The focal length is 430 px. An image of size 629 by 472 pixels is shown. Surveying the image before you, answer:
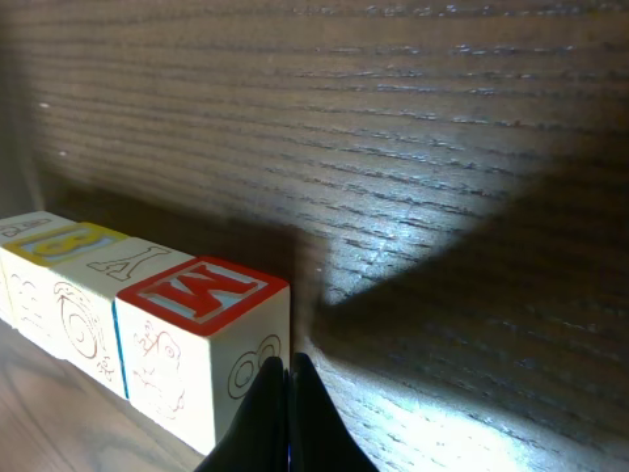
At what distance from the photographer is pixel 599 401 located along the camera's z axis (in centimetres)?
7.4

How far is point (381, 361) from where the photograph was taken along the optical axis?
0.095 m

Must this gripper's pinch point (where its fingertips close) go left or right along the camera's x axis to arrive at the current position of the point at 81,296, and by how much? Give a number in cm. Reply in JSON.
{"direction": "left", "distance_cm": 4.9}

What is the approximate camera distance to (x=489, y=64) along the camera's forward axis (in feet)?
0.223

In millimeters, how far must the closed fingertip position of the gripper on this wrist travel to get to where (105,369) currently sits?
46

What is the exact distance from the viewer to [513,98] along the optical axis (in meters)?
0.068

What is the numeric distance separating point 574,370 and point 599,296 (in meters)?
0.014

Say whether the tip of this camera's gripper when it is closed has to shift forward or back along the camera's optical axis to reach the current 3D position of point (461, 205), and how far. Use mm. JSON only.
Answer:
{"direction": "back", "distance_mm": 18}

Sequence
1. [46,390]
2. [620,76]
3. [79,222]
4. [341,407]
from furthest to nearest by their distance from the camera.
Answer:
[46,390] > [79,222] > [341,407] > [620,76]

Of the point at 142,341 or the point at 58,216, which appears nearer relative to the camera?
the point at 142,341

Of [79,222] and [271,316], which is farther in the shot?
[79,222]

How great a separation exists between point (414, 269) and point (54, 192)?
137 millimetres

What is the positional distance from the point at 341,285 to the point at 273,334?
20mm

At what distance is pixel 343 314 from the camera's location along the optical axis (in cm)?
9.6

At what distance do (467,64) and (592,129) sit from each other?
0.020 metres

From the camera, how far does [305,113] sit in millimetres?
87

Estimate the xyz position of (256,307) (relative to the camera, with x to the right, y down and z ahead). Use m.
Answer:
(-0.013, 0.015, 0.091)

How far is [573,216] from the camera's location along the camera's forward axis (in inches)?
2.68

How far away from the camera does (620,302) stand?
0.224 feet

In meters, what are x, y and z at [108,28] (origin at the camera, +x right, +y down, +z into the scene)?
(-0.057, -0.057, 0.111)

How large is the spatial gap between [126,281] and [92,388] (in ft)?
0.366

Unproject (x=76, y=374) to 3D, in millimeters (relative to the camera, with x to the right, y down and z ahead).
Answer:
(-110, 64, 187)

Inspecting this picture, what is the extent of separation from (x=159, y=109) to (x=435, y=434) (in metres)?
0.102

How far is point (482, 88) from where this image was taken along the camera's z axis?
2.74 inches

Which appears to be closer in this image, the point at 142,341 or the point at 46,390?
the point at 142,341

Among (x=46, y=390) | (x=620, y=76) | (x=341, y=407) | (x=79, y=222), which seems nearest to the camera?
(x=620, y=76)

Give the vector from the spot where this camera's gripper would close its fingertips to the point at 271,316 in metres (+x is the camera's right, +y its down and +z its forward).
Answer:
(-0.002, -0.016, 0.002)
